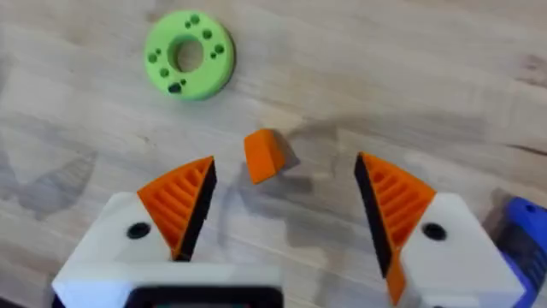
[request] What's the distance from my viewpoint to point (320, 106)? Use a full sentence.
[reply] The camera sees point (320, 106) at a depth of 31.5 centimetres.
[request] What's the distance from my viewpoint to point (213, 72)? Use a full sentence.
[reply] The camera sees point (213, 72) at a depth of 30.6 centimetres.
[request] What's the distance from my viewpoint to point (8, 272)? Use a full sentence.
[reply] The camera sees point (8, 272) at a depth of 36.5 centimetres.
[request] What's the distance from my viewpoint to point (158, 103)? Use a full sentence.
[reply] The camera sees point (158, 103) at a depth of 33.4 centimetres.
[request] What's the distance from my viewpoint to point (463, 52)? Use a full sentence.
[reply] The camera sees point (463, 52) at a depth of 29.9 centimetres.
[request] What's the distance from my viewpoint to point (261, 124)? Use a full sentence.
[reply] The camera sees point (261, 124) at a depth of 32.3 centimetres.
